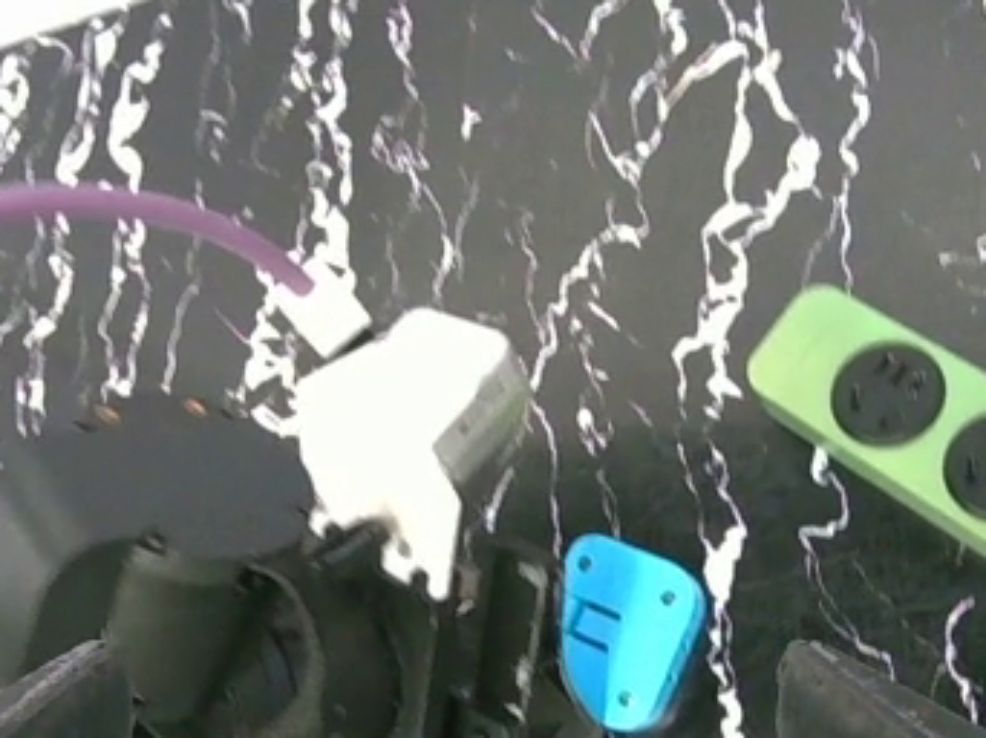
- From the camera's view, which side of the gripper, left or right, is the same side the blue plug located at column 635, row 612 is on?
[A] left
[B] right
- [B]
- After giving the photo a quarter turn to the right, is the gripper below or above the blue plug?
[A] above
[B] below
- [A]
